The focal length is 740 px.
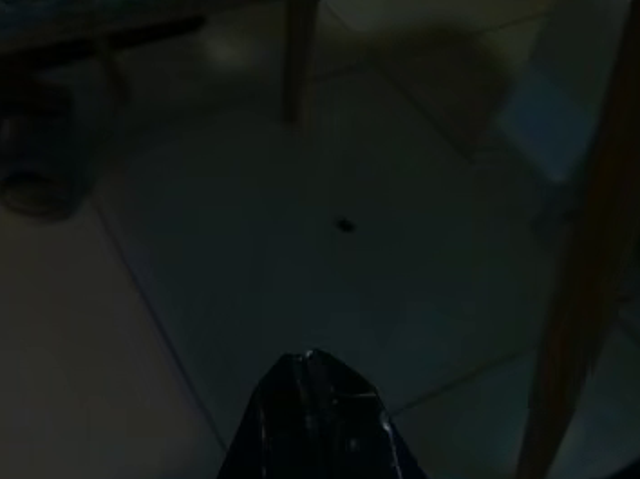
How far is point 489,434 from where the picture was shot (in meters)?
0.82

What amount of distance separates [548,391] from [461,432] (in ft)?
0.78

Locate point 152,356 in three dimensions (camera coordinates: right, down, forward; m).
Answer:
(-0.186, 0.131, 0.802)

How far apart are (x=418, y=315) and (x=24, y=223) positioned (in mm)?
486

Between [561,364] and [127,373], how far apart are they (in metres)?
0.45

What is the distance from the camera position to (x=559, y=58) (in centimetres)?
84.6

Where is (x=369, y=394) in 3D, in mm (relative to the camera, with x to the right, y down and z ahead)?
(6, 20, 93)

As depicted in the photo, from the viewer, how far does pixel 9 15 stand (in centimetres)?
18.5

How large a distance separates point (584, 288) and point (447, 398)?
1.243ft

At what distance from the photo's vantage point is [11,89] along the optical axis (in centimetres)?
89.6

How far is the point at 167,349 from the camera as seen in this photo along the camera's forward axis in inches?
31.93

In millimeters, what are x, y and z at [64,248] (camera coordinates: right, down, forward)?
(-301, 11, 843)

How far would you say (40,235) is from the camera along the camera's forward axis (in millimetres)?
844

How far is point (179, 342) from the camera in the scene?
81.9 centimetres

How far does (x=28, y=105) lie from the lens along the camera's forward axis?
89.1 centimetres

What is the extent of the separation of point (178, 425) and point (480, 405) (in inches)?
13.38

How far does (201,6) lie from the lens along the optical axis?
0.21 metres
